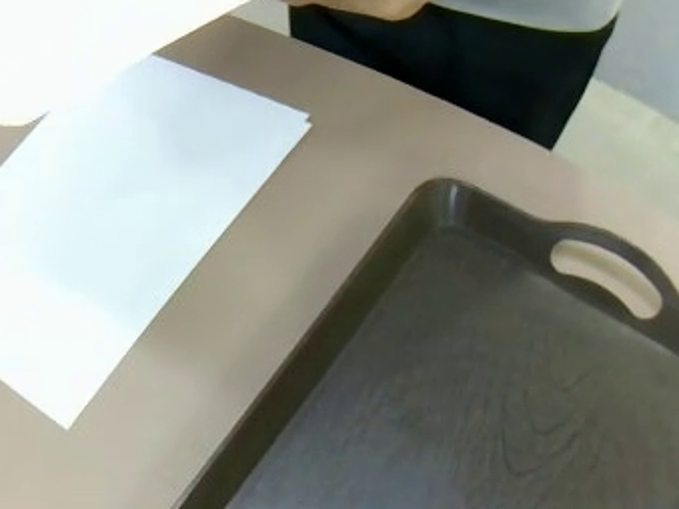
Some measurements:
**Question:** How far from pixel (x=489, y=487) is pixel (x=663, y=417)? [mm]
**Answer:** about 129mm

**Question:** How much distance separates the camera from pixel (x=559, y=241)? [mm]
**Answer:** about 485mm

**Question:** What distance is pixel (x=663, y=417) from the camera at? [mm]
**Answer:** about 433mm

**Question:** How far does pixel (x=35, y=299) lie from the point of view of this shot? [mm]
**Answer:** about 504mm

**Question:** Which of the two, pixel (x=393, y=143) or pixel (x=489, y=487), is further from the camera?
**Answer:** pixel (x=393, y=143)

**Question:** Distance of pixel (x=539, y=59) from camera < 1000mm? (Y/N)
**Answer:** Y

